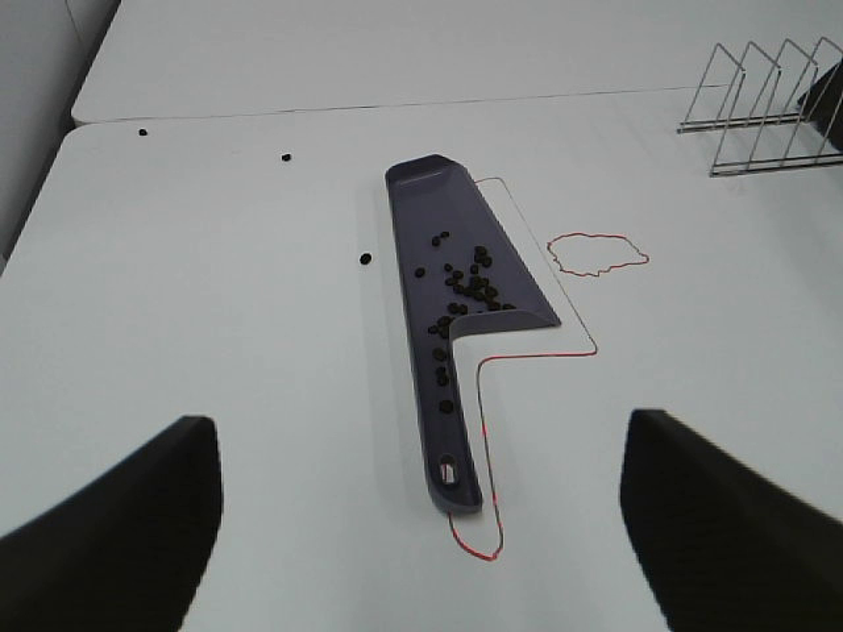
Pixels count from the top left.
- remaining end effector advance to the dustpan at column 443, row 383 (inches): 11
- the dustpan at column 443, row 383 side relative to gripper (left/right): right
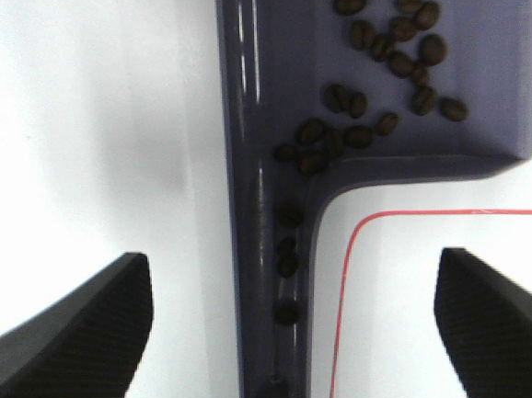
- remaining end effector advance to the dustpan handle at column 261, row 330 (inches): 2
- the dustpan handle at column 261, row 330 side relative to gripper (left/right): left
